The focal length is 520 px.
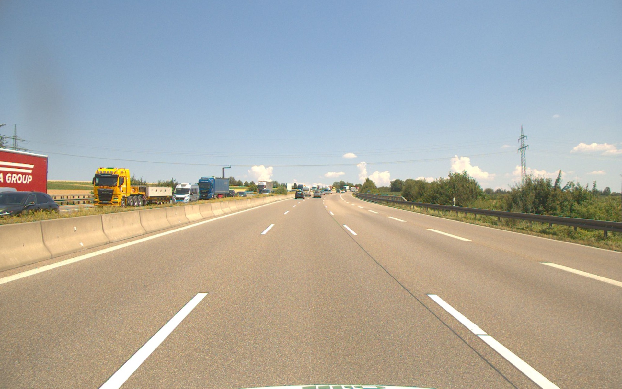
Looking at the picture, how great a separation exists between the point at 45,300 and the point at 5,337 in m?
1.99

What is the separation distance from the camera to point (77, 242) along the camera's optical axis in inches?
521

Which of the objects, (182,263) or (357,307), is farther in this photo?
(182,263)

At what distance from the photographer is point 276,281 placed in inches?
365

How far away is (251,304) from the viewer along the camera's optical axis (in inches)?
288

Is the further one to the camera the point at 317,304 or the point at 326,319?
the point at 317,304

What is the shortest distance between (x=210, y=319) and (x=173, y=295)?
5.51 feet

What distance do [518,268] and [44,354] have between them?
31.1 ft

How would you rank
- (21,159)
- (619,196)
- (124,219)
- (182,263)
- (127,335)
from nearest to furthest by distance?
1. (127,335)
2. (182,263)
3. (124,219)
4. (619,196)
5. (21,159)

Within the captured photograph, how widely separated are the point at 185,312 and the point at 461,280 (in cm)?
516

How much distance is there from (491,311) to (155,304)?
15.2 feet

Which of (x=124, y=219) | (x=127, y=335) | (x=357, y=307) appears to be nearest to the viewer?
(x=127, y=335)

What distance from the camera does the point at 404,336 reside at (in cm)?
579

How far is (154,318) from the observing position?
6422 mm

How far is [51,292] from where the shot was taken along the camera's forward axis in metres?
8.00

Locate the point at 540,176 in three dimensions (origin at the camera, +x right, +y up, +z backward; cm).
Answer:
(1444, 93, -3361)

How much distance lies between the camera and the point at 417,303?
754 cm

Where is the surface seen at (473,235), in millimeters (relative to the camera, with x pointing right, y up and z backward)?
(6114, -1646, -20285)

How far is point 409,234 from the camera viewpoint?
20681 mm

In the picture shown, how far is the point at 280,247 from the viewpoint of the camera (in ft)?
49.2

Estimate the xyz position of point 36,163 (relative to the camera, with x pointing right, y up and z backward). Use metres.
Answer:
(-18.41, 1.72, -34.44)

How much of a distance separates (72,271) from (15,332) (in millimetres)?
4647

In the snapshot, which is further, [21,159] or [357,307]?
[21,159]
